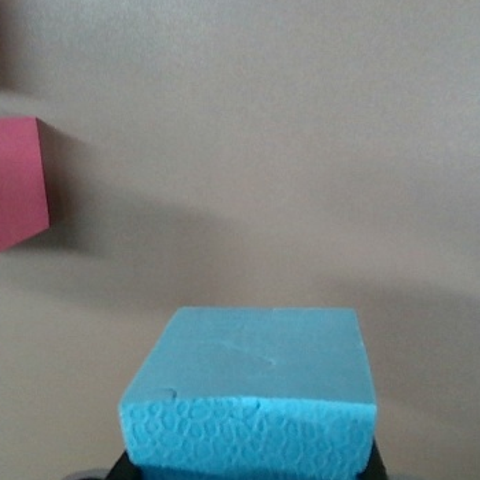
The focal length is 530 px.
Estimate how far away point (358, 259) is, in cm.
29.3
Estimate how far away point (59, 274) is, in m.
0.30
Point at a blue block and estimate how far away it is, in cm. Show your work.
Position in the image: (248, 406)
Opposite edges: (126, 446), (370, 446)
Apparent span = 370 - 126 = 244 px
Actual span ≈ 5.8 cm
Distance = focal length * actual span / apparent span = 530 * 5.8 / 244 = 12.6 cm
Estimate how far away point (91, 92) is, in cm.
27.3
